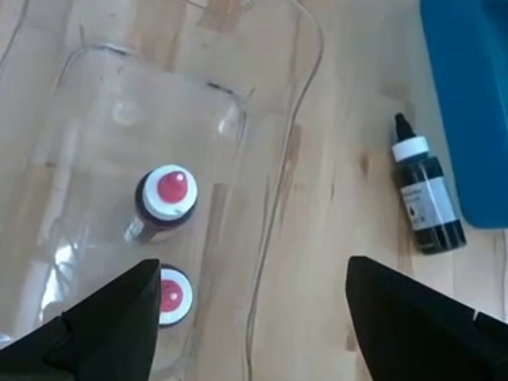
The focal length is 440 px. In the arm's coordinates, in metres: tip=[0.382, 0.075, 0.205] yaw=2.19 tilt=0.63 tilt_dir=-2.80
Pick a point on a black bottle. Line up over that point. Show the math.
Black bottle: pixel (437, 226)
Spot straight below the gripper: (198, 297)
Offset right in the image ≈ 0.200 m
Offset up in the image ≈ 0.060 m
Image right, in the arm's axes = (cos(yaw), sin(yaw)) = (cos(2.19), sin(2.19)) = (-0.580, 0.814)
Image up, in the arm's axes = (-sin(yaw), cos(yaw)) = (-0.814, -0.580)
Move = offset right * image right + offset up * image up = 0.200 * (-0.580, 0.814) + 0.060 * (-0.814, -0.580) = (-0.165, 0.128) m
New position = tip + move = (0.382, 0.075) + (-0.165, 0.128) = (0.217, 0.203) m
Length of the move = sqrt((-0.165)^2 + 0.128^2) = 0.209 m
Lined up to begin with (within 0.02 m)? 0.209 >= 0.02, so no
